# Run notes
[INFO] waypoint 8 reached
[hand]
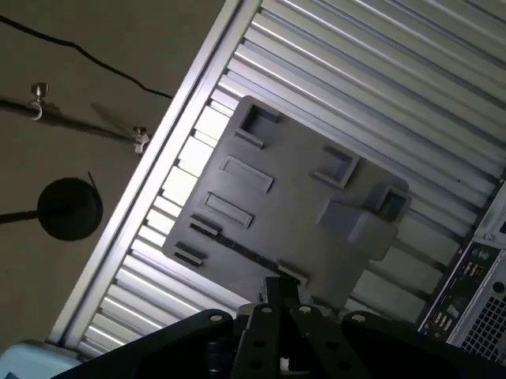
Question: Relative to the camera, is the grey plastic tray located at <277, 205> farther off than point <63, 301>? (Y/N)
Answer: N

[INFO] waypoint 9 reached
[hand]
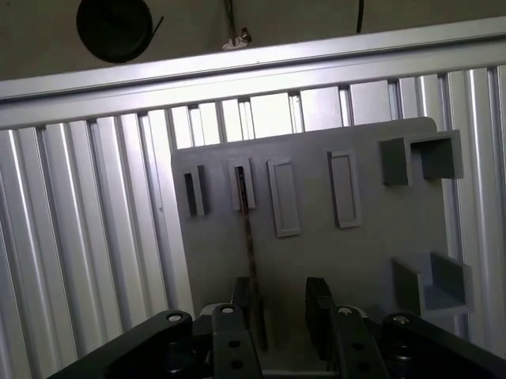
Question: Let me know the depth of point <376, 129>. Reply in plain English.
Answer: 23.8 centimeters from the camera.

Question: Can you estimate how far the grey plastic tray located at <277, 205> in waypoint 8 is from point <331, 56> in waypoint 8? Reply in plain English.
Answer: Somewhere around 17.9 centimeters.

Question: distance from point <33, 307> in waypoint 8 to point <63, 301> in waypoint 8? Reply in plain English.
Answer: Around 12.0 centimeters.

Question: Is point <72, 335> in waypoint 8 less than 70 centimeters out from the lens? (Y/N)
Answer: Y

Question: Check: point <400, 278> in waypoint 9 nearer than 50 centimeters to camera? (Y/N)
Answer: Y

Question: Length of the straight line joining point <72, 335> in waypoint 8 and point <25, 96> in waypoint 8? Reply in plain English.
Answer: My estimate is 114.4 centimeters.

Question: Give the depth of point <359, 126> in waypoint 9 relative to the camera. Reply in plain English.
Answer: About 23.7 centimeters from the camera.

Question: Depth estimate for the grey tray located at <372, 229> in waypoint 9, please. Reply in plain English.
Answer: About 24.3 centimeters from the camera.

